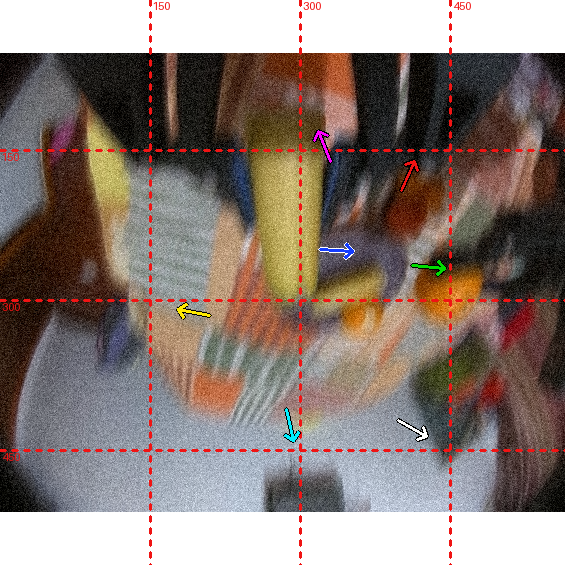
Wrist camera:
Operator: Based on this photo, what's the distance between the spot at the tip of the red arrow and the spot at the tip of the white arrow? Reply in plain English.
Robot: Just about 180.5 centimeters.
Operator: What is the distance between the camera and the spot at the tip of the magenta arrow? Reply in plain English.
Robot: I'd estimate 7.2 centimeters.
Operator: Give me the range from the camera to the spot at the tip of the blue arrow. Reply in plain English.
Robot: It's 26.9 centimeters away.
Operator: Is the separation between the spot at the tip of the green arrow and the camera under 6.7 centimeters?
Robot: no
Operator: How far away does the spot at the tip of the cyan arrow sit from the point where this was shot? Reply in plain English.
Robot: Close to 100.2 centimeters.
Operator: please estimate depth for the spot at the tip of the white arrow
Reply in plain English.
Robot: About 102.4 centimeters.
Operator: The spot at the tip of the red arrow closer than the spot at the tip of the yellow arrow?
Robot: yes
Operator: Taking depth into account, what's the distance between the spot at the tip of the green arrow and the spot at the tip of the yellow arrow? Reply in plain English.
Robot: About 38.2 centimeters, straight-line.
